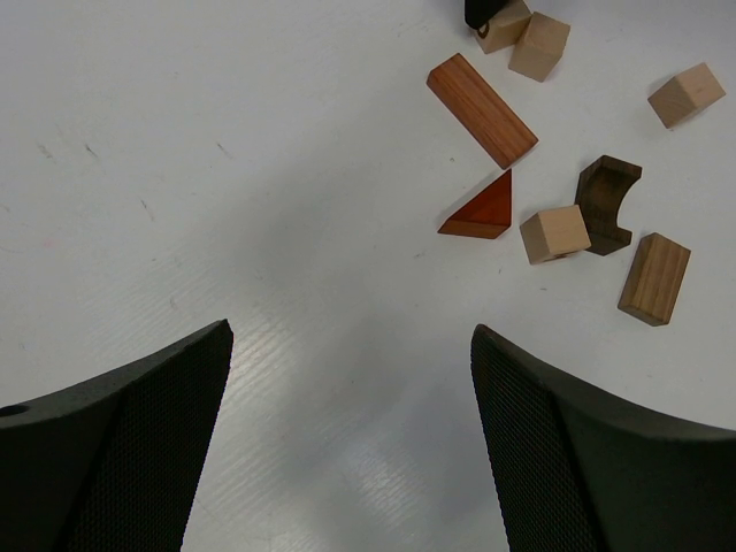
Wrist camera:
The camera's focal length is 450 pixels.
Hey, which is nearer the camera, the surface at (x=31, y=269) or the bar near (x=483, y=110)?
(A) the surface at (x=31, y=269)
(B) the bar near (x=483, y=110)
A
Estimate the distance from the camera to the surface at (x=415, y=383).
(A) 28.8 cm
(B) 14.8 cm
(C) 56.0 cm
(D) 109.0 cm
A
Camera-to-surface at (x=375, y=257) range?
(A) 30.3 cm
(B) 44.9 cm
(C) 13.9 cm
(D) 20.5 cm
A
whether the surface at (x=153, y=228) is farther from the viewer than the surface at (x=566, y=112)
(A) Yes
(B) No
B
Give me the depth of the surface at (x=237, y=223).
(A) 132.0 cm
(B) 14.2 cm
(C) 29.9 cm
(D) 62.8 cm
C
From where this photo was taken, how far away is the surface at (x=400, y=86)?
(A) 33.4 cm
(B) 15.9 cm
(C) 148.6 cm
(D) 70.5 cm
A
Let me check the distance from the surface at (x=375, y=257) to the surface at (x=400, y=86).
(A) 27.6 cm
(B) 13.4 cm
B
